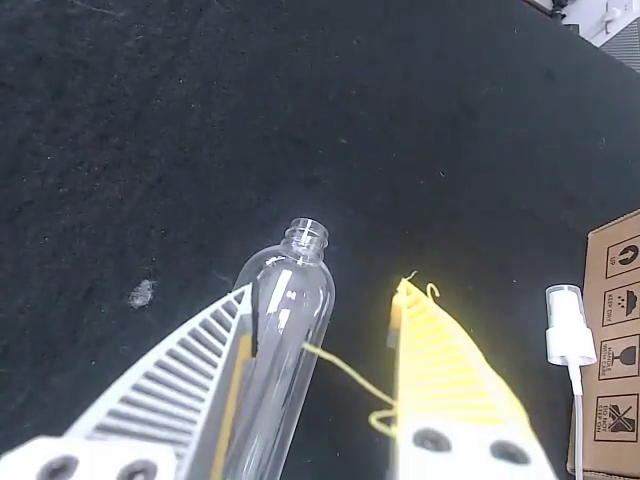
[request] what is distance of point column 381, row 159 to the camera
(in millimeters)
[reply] about 268 mm
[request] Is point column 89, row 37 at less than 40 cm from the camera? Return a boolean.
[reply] true
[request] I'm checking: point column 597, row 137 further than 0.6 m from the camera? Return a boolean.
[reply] false
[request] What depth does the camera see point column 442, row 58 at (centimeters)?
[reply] about 32.6 cm
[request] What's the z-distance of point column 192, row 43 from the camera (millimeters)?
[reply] about 259 mm
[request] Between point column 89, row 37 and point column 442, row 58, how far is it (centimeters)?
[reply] about 22.9 cm
